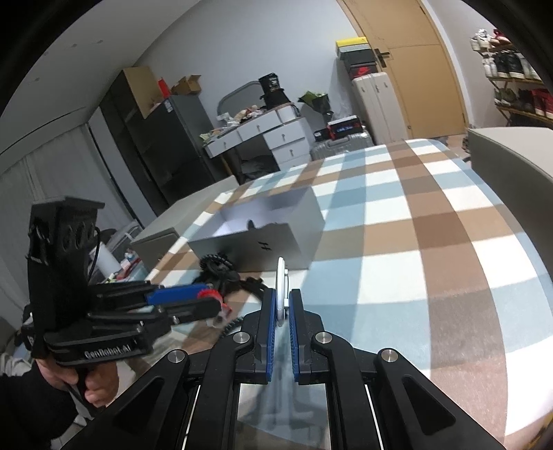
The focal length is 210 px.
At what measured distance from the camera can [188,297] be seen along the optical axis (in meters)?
0.175

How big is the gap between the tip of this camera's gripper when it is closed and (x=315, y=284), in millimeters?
96

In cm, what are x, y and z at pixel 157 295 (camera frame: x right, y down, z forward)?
(-10.8, 4.8, 15.8)

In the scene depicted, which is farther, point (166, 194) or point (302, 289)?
point (166, 194)

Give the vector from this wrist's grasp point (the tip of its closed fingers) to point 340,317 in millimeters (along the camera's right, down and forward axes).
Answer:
(50, 31, 43)

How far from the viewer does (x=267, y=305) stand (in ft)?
0.330

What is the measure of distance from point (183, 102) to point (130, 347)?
2415 mm

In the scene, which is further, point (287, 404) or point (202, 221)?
point (202, 221)

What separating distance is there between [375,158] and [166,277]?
21.71 inches

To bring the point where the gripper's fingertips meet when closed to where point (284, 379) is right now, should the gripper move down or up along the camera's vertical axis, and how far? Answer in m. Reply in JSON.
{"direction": "down", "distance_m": 0.073}

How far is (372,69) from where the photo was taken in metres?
1.158

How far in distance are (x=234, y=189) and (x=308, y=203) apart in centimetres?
55.8

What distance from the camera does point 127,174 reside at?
2.343 m

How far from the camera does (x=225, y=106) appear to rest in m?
1.918

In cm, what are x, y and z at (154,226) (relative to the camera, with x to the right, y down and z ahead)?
(-48.8, -5.0, 71.0)

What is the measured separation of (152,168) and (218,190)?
2159mm

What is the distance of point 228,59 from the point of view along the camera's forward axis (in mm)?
1619

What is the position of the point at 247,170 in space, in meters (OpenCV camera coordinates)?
(-0.349, -0.702, 2.070)

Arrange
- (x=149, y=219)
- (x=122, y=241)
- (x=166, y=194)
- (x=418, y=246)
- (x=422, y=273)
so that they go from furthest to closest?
(x=149, y=219), (x=166, y=194), (x=122, y=241), (x=418, y=246), (x=422, y=273)

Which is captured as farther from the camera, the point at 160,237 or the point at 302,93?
the point at 302,93

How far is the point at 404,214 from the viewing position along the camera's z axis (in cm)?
24.4

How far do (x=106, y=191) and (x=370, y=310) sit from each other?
3.779 m

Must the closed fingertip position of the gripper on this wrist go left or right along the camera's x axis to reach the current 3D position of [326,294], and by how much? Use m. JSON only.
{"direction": "right", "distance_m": 0.042}

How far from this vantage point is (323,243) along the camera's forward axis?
27.3cm

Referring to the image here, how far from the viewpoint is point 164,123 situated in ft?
5.687

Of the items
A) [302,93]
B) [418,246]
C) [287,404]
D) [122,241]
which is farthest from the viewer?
[302,93]
